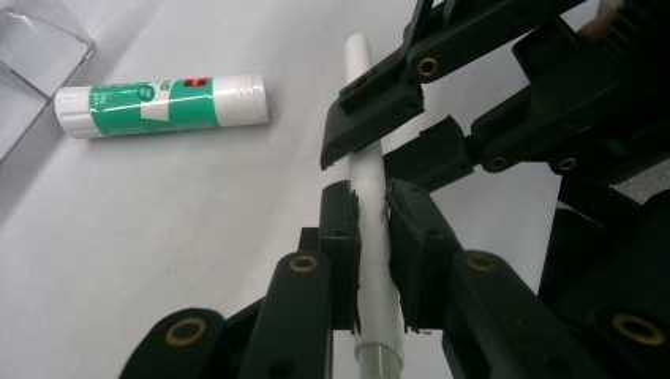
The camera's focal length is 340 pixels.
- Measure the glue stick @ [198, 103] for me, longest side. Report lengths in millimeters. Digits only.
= 95
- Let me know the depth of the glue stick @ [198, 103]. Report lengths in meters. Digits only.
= 0.17
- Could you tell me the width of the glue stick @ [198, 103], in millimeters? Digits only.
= 24
